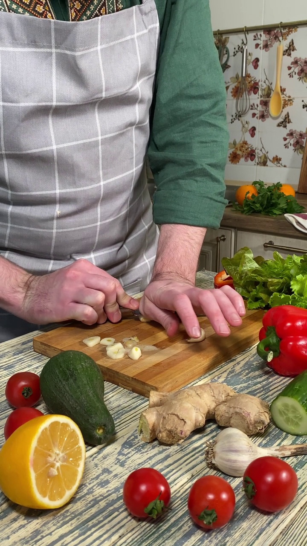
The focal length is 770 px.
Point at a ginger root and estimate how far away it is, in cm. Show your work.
Position in the image: (198, 410)
Edge pixels: (140, 417), (268, 405)
Span in the image = √((268 − 140)² + (417 − 405)²) = 129 px
Real span ≈ 13.2 cm
Depth = focal length × real span ÷ span in the image = 770 × 13.2 ÷ 129 = 78.8 cm
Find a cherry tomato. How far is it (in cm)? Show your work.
Position in the image: (270, 483)
Edge pixels: (250, 462), (289, 504)
Span in the image = √((289 − 250)² + (504 − 462)²) = 57 px
Real span ≈ 5.1 cm
Depth = focal length × real span ÷ span in the image = 770 × 5.1 ÷ 57 = 68.9 cm
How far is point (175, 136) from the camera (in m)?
1.202
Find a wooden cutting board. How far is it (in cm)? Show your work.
Position in the image: (156, 363)
Edge pixels: (36, 351), (258, 338)
Span in the image = √((258 − 36)² + (351 − 338)²) = 222 px
Real span ≈ 27.8 cm
Depth = focal length × real span ÷ span in the image = 770 × 27.8 ÷ 222 = 96.4 cm
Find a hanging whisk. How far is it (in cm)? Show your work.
Position in the image: (243, 86)
Edge pixels: (240, 117), (244, 33)
Span in the image = √((244 − 240)² + (117 − 33)²) = 84 px
Real span ≈ 24.6 cm
Depth = focal length × real span ÷ span in the image = 770 × 24.6 ÷ 84 = 225.5 cm
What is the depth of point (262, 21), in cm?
211.8
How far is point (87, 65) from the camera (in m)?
1.069
